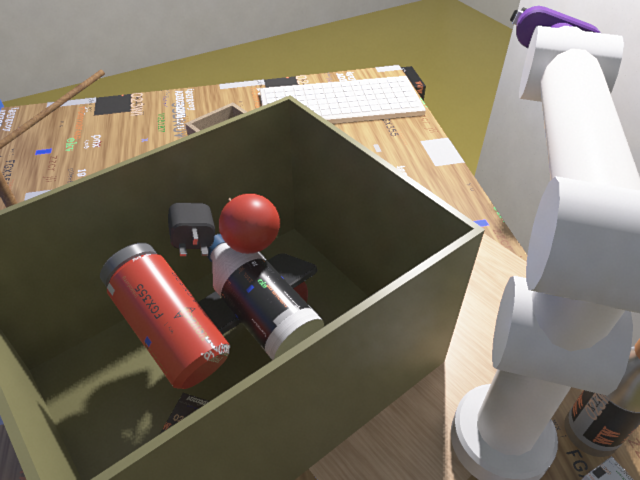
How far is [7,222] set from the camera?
1.695 ft

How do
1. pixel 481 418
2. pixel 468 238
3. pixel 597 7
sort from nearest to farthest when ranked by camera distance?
pixel 468 238 < pixel 481 418 < pixel 597 7

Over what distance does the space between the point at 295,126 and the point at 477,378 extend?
1.221ft

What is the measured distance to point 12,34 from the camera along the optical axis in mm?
2462

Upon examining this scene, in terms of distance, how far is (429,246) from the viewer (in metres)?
0.564

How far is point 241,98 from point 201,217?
55.9 cm

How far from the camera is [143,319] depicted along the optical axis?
1.676ft

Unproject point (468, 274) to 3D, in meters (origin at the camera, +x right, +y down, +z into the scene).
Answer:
(0.146, 0.034, 0.536)

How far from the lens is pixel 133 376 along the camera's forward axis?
633 mm

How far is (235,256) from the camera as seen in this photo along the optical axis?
1.856 feet

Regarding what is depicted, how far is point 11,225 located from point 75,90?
24.9 centimetres

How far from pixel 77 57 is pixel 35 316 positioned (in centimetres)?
244.6

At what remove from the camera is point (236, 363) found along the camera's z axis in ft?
2.120

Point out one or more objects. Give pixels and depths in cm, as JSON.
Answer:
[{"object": "plug", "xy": [191, 227], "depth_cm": 56.7}, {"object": "bottle", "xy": [261, 299], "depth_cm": 53.5}]

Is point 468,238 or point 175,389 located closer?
point 468,238

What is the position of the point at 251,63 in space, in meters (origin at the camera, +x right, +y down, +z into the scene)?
(-0.365, -0.940, 2.900)

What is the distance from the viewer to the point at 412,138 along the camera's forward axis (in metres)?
0.981

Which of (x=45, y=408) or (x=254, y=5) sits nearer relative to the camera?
(x=45, y=408)
